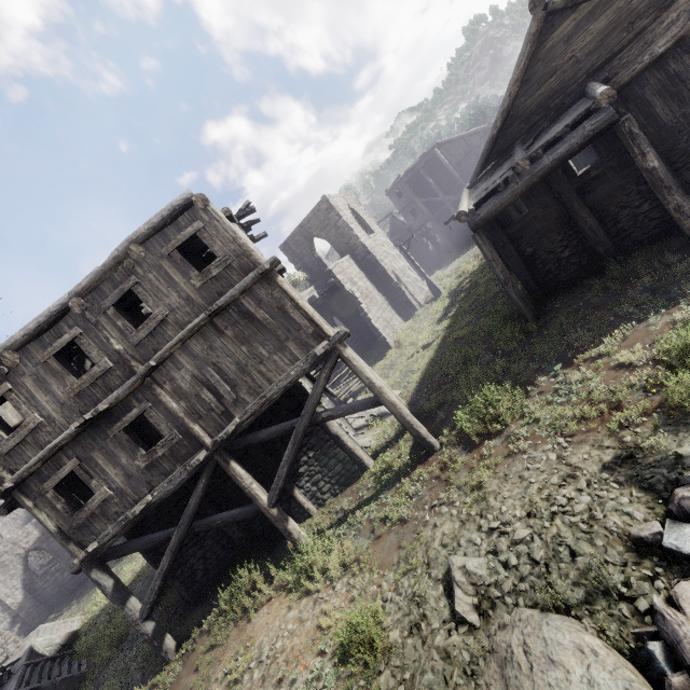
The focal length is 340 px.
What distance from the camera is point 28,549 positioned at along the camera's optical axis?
104 feet

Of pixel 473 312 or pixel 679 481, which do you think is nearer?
pixel 679 481

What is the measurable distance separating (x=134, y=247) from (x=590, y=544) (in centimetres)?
1188

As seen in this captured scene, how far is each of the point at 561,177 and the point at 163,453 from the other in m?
15.3

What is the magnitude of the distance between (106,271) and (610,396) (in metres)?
12.8

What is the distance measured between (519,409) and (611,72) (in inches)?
405

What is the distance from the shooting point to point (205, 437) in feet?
31.9

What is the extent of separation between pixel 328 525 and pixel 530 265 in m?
12.2

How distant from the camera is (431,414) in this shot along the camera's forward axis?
12.4 m

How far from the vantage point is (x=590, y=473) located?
6184 millimetres

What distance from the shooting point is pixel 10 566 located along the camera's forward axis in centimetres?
3067

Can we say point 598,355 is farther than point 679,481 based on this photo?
Yes

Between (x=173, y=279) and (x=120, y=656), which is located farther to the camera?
(x=120, y=656)

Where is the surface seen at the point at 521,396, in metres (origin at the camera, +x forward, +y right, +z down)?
(9.27, 4.74, 1.38)

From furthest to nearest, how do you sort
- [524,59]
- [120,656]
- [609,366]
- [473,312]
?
[473,312] > [120,656] > [524,59] > [609,366]

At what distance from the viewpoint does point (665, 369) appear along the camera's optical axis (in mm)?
6809

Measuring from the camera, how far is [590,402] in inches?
293

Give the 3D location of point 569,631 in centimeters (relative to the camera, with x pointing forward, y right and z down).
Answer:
(449, 292, 372)

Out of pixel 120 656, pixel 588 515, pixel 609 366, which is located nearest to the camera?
pixel 588 515

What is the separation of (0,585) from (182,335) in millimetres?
38465

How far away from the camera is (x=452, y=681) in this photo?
16.9ft

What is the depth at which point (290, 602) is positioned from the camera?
8.66 metres

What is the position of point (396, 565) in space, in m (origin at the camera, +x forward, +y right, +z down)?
(7.71, 1.14, 4.93)
